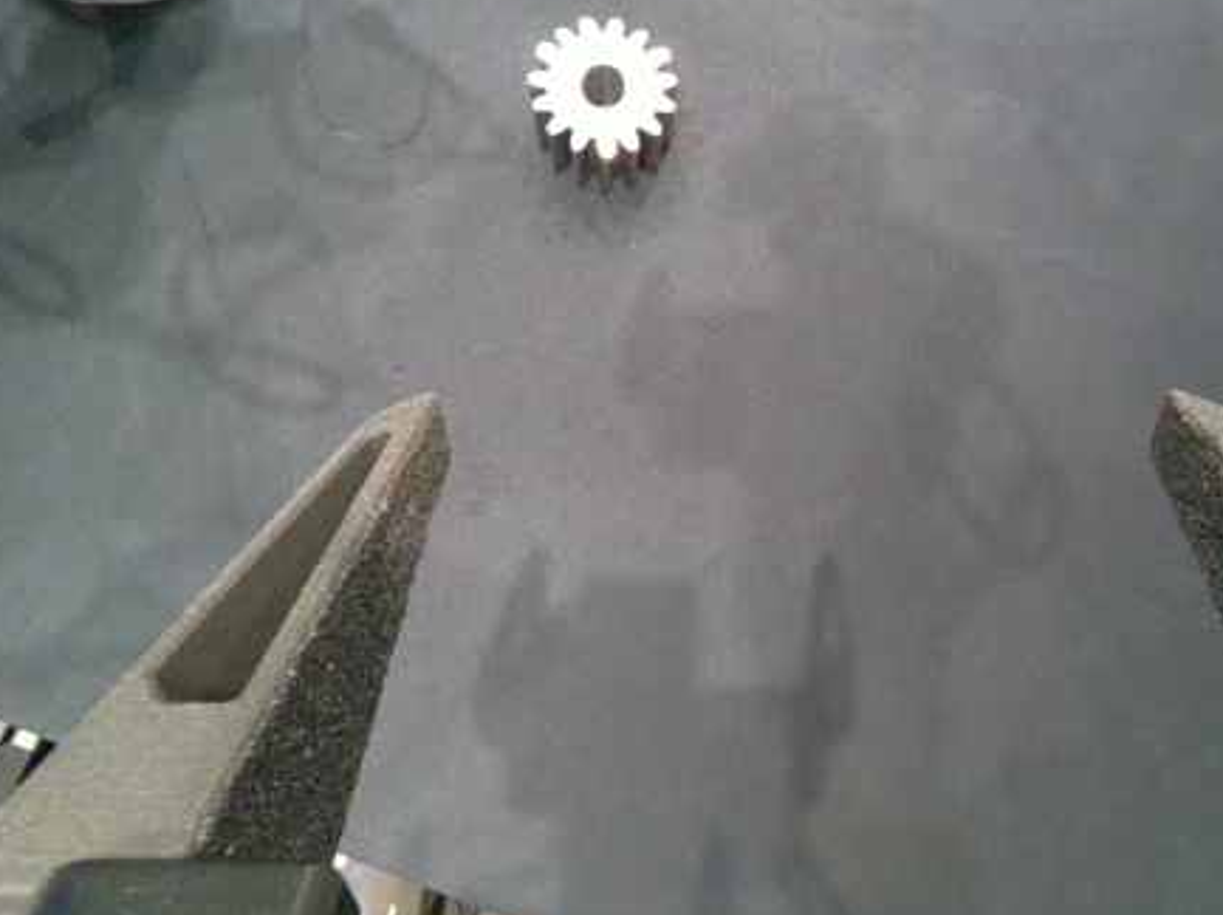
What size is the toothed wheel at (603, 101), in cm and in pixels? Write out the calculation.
Actual span ≈ 5.4 cm
Edges: (603, 26), (603, 190)
Span in the image = 190 - 26 = 164 px
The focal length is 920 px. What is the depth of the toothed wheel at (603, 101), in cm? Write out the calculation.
Depth = focal length * actual span / span in the image = 920 * 5.4 / 164 = 30.3 cm
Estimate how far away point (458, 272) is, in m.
0.327
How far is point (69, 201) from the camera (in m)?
0.317
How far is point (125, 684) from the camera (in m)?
0.080
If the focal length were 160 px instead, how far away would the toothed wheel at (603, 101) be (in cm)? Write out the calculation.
Depth = focal length * actual span / span in the image = 160 * 5.4 / 164 = 5.3 cm
